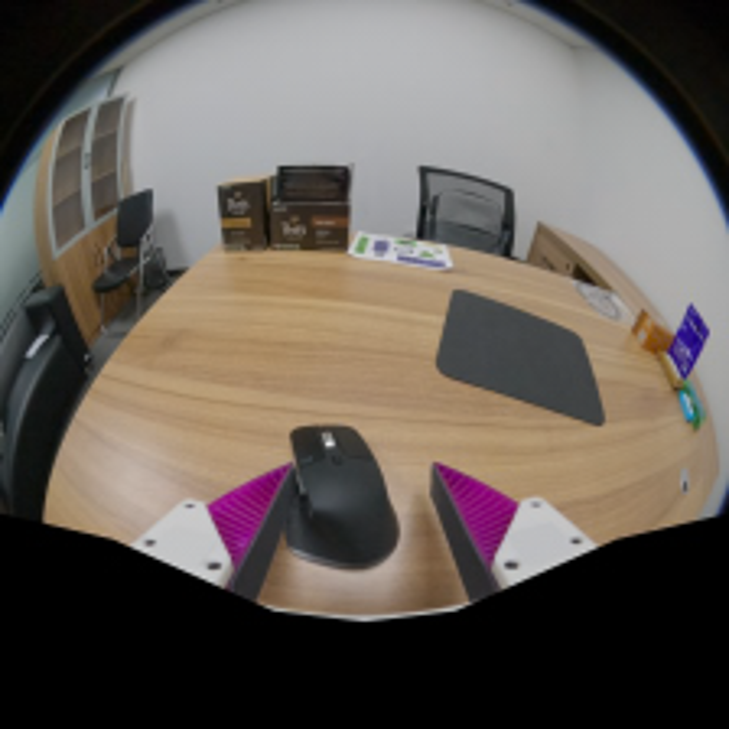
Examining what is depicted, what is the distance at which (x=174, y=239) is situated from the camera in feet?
5.54

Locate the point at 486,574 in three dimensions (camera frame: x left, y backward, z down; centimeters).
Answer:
(-3.8, -6.3, 6.5)

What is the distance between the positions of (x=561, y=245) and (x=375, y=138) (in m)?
1.14

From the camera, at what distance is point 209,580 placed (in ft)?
0.17

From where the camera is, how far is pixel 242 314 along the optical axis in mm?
356

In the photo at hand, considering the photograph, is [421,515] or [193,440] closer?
[421,515]

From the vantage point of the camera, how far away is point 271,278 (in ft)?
1.41

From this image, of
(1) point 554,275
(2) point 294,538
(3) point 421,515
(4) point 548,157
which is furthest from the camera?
(4) point 548,157

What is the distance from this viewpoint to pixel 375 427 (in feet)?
0.83

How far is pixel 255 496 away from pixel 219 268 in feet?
1.51

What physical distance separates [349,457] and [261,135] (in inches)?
73.67

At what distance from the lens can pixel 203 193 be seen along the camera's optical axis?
1.46m

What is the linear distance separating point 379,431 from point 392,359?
0.10 metres

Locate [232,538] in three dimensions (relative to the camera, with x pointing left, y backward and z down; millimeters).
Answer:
(49, -83, 65)

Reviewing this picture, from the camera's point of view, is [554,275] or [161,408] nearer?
[161,408]

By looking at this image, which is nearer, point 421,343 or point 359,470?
point 359,470

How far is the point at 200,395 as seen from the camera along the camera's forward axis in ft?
0.84

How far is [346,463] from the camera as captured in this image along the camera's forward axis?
186mm

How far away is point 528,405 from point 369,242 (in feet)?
1.46

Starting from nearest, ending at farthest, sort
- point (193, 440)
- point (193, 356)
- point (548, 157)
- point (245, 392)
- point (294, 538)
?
point (294, 538) → point (193, 440) → point (245, 392) → point (193, 356) → point (548, 157)

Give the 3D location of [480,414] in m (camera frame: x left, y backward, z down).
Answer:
(-0.117, -0.271, 0.053)

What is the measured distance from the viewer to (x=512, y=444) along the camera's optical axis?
247mm

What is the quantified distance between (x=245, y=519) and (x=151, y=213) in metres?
2.04
